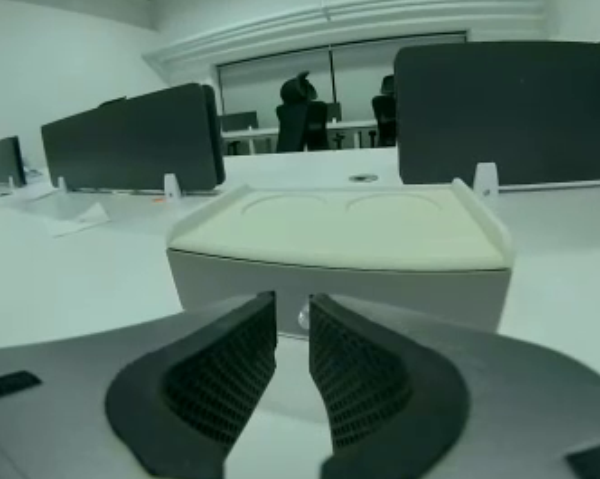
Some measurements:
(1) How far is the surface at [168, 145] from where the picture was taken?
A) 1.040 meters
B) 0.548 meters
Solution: B) 0.548 meters
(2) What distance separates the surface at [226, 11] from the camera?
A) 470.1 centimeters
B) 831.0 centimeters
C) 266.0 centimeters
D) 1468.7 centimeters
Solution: C) 266.0 centimeters
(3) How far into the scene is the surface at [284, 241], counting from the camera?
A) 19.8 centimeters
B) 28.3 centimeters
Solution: A) 19.8 centimeters
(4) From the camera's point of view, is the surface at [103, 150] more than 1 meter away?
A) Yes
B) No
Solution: B) No
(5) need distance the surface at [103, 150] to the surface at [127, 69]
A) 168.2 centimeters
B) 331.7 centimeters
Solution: B) 331.7 centimeters
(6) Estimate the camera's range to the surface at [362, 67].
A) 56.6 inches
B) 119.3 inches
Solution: B) 119.3 inches
